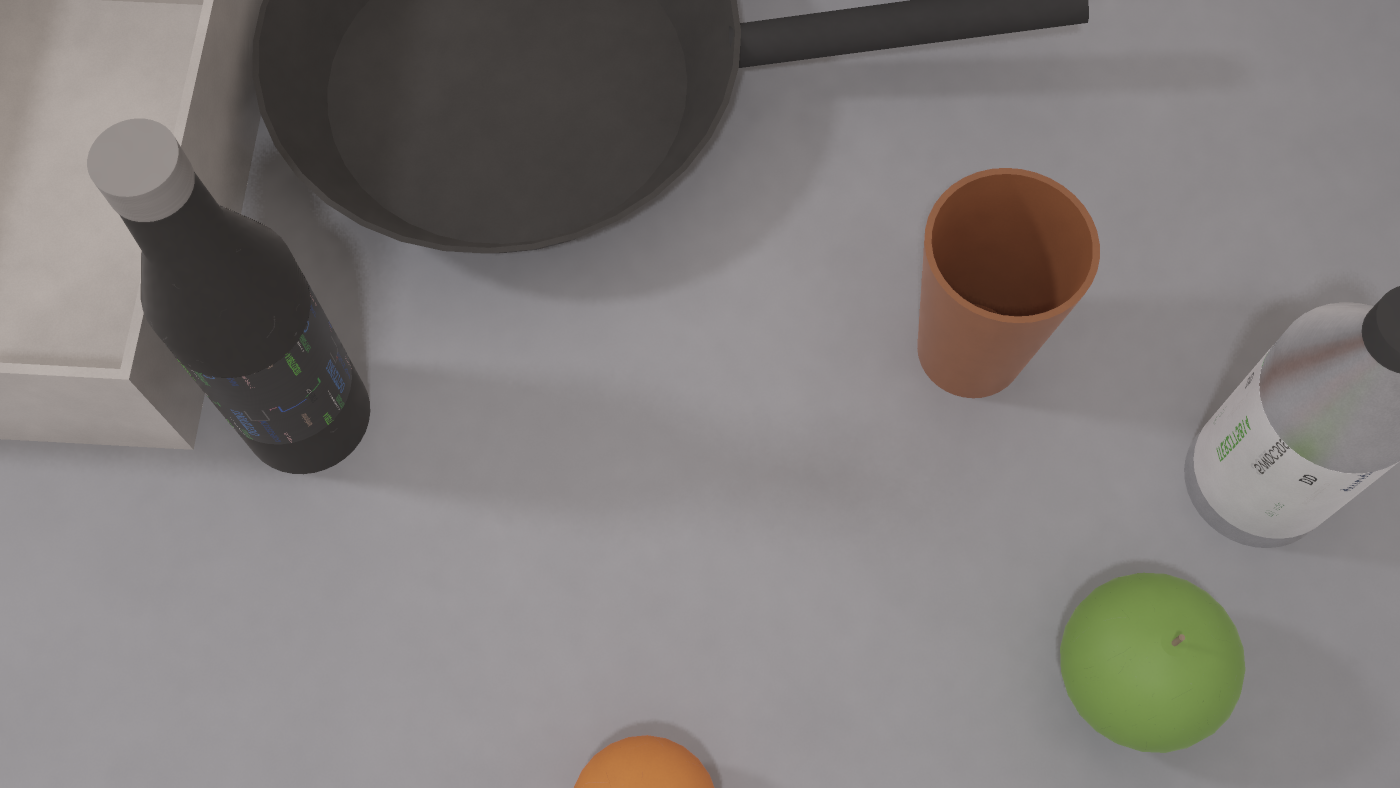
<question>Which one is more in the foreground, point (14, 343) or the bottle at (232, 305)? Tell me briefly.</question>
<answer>The bottle at (232, 305) is nearer.</answer>
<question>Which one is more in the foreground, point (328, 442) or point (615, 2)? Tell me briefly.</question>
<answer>Point (328, 442) is nearer.</answer>
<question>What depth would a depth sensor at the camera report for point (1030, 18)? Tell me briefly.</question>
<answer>Close to 0.712m.</answer>
